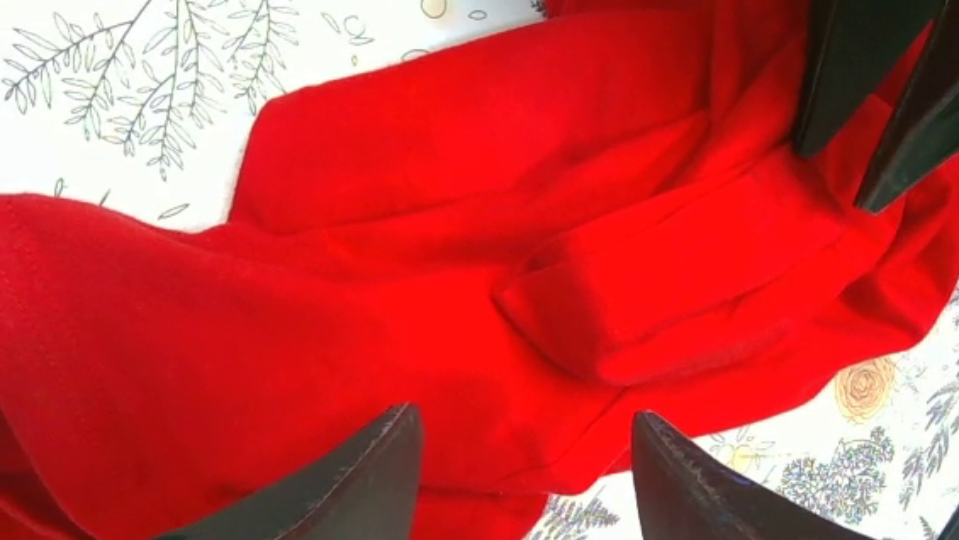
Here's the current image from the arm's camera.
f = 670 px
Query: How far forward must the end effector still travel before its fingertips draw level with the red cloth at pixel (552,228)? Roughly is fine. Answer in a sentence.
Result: Measured along the approach axis, the fingertips are short of the red cloth by 7 centimeters.
